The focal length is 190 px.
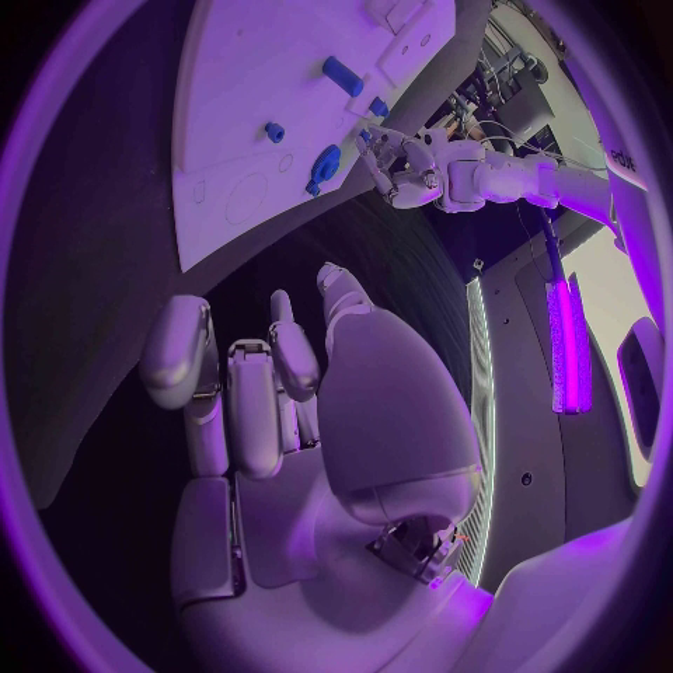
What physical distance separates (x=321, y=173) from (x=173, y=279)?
0.256m

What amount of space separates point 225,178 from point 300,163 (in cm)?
12.5

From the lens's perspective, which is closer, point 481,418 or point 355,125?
point 355,125

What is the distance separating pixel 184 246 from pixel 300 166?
18.0 cm

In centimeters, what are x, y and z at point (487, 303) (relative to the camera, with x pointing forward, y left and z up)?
(213.2, -222.7, 36.8)

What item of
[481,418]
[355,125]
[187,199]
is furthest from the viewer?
[481,418]

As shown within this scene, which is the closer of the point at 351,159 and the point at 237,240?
the point at 237,240

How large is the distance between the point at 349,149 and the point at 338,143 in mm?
61

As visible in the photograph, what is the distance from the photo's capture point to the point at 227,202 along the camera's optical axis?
0.560 ft

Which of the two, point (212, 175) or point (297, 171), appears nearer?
point (212, 175)

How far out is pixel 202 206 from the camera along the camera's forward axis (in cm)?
14.3

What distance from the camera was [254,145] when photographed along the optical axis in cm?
13.8

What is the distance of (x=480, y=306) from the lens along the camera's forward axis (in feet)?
7.317

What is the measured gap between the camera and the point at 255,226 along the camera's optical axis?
0.268m

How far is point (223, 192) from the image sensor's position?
0.154 metres

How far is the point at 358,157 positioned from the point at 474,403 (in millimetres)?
2180

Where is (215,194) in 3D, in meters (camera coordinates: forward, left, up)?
(0.145, 0.115, 0.112)

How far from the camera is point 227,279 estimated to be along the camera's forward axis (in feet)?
1.038

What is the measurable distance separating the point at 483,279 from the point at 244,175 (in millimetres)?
3359

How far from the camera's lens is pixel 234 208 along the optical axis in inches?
7.39

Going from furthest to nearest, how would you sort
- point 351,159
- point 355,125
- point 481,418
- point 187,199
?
point 481,418
point 351,159
point 355,125
point 187,199

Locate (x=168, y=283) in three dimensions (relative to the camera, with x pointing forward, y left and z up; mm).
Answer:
(174, 196, 50)

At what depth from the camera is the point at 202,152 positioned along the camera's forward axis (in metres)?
0.099
